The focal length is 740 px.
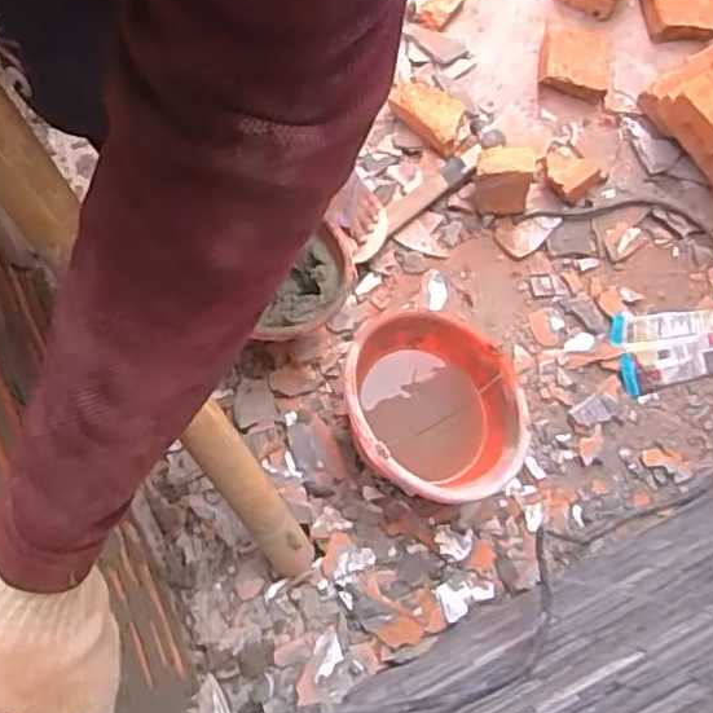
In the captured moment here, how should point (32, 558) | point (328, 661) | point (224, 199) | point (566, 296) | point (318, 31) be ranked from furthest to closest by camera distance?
point (566, 296)
point (328, 661)
point (32, 558)
point (224, 199)
point (318, 31)

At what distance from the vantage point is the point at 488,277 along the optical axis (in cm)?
119.6

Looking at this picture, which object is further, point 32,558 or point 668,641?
point 668,641

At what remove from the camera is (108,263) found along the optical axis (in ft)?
0.93

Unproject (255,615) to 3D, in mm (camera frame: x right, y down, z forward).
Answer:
(-138, 337, 1017)

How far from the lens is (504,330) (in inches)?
46.44

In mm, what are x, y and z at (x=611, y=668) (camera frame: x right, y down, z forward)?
(218, 268, 712)

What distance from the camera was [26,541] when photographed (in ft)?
1.08

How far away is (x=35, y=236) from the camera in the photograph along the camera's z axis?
1.958ft

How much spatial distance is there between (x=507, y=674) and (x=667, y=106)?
89.9cm

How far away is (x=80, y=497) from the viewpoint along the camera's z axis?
324mm

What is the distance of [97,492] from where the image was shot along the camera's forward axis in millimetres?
325

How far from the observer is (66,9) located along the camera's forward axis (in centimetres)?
52.7

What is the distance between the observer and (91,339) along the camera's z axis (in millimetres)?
297

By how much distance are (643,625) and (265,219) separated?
2.207 feet

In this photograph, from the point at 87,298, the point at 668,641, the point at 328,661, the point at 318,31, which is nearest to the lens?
the point at 318,31

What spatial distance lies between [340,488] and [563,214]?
563mm

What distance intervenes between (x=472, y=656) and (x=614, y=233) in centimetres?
68.3

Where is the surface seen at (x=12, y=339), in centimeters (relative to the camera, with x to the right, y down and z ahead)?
(-35.8, -1.8, 73.9)

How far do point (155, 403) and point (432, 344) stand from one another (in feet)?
2.52

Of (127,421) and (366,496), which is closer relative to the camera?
(127,421)

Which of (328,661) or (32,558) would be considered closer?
(32,558)

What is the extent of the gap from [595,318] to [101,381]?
1011mm
